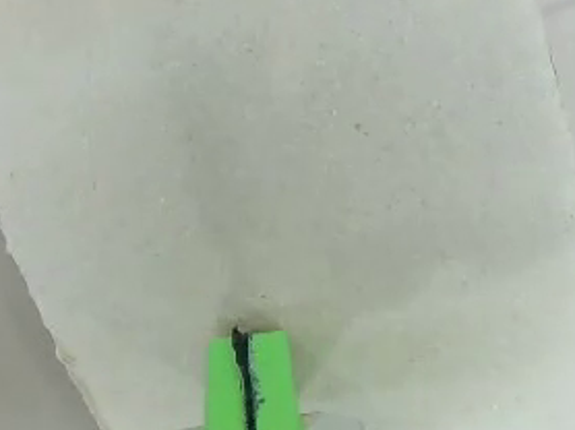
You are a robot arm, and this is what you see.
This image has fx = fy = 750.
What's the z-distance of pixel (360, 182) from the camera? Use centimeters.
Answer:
14.1 cm
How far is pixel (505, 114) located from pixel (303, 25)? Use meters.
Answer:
0.041 m
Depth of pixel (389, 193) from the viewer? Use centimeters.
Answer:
14.1 cm
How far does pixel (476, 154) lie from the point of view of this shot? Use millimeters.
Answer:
138 mm
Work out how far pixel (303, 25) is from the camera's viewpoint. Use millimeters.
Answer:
130 mm
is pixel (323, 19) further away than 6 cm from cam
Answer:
Yep
